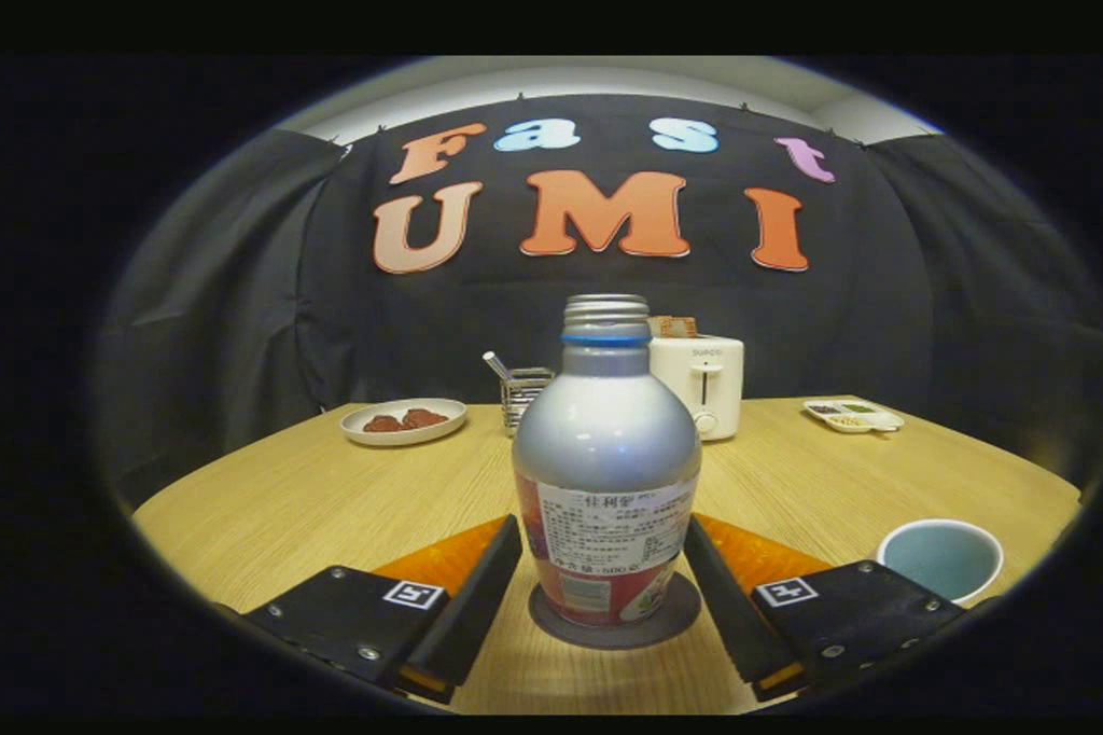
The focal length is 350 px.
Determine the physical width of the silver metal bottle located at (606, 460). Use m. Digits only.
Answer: 0.06
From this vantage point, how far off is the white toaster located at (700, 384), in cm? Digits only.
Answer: 37
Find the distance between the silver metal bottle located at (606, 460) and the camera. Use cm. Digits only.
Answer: 10
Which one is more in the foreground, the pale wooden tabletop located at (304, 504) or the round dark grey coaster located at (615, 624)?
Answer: round dark grey coaster
